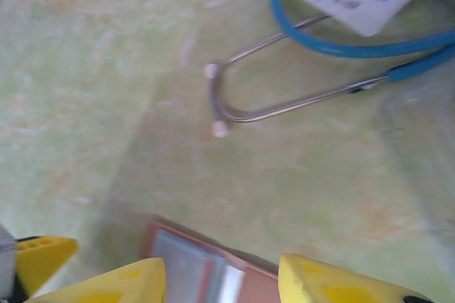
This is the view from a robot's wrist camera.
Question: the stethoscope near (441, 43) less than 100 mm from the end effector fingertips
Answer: No.

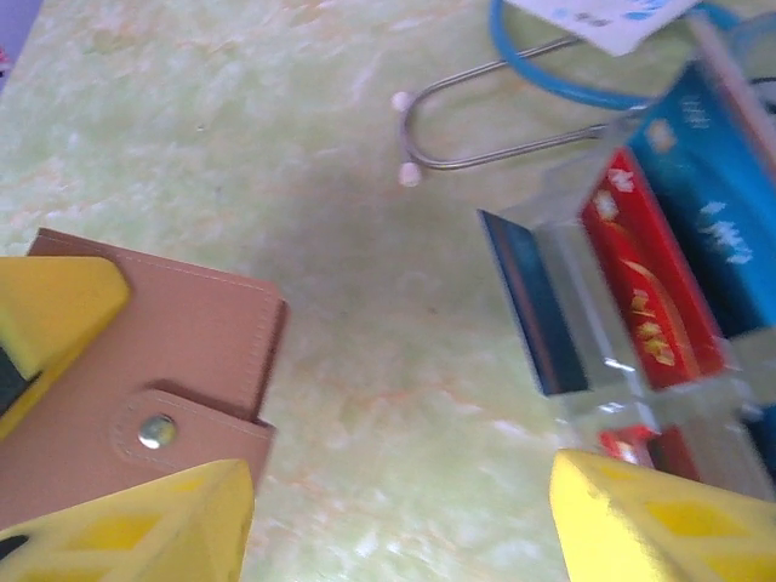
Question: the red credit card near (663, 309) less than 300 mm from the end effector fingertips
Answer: Yes.

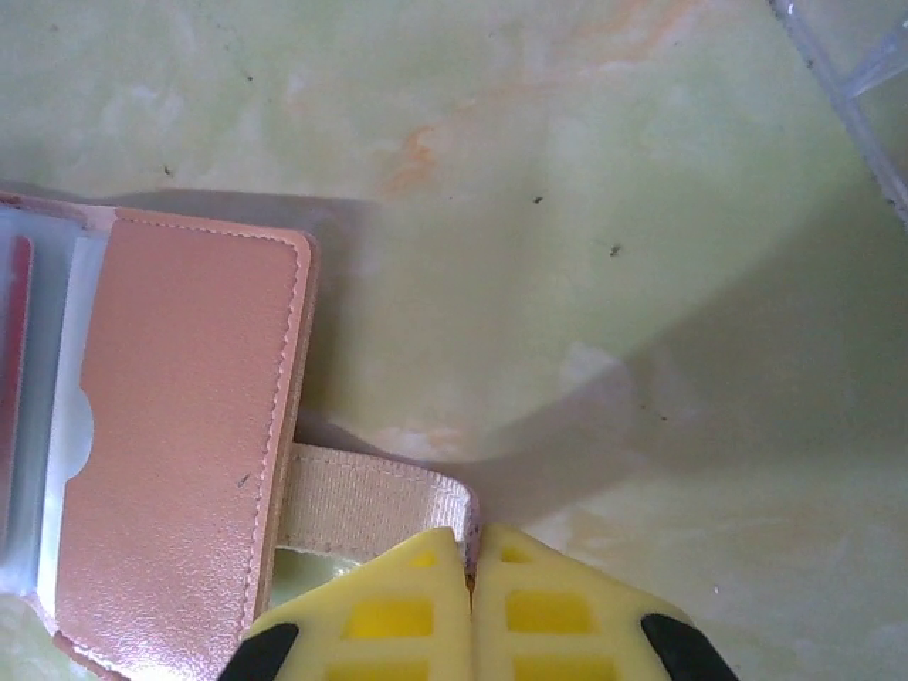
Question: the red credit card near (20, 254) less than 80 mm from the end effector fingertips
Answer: No.

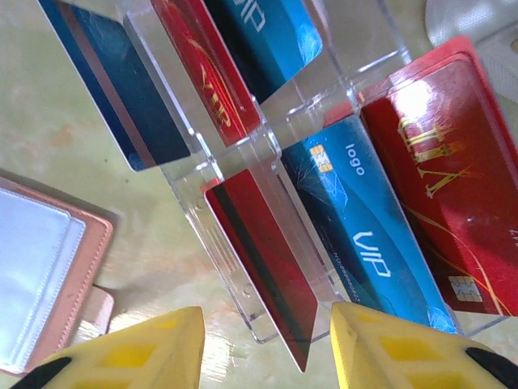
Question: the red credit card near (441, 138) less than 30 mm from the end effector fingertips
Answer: No.

